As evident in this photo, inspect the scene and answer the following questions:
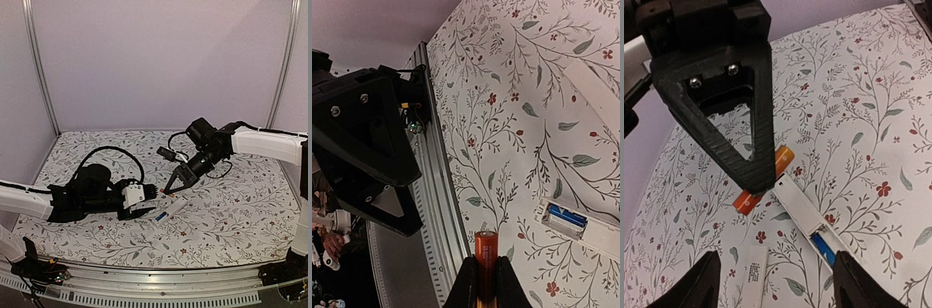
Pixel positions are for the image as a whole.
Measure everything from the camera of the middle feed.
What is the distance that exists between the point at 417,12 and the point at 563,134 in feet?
1.777

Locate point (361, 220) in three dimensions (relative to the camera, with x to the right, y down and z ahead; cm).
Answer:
(-43.3, 27.1, 81.0)

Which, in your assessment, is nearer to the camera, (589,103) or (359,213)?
(359,213)

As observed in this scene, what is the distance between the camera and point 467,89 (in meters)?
0.387

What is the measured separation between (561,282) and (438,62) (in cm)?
49.8

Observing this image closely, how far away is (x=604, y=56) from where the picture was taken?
19.7cm

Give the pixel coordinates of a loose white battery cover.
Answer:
(614, 115)

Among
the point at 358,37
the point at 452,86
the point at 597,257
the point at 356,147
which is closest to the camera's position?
the point at 356,147

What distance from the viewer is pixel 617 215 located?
0.556 ft

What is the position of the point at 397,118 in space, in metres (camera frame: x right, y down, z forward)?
(-0.042, -0.021, 0.128)

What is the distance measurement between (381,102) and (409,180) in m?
0.060

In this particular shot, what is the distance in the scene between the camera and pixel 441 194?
39.5cm

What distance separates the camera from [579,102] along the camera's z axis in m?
0.219

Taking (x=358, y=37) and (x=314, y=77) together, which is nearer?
(x=314, y=77)

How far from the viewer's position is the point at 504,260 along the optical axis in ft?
0.278

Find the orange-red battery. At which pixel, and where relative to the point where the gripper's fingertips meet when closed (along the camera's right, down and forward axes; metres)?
(486,249), offset (-0.001, -0.012, -0.007)

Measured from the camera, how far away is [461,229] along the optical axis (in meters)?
0.340

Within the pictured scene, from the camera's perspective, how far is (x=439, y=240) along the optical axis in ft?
1.235

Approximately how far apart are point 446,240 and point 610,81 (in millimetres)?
347
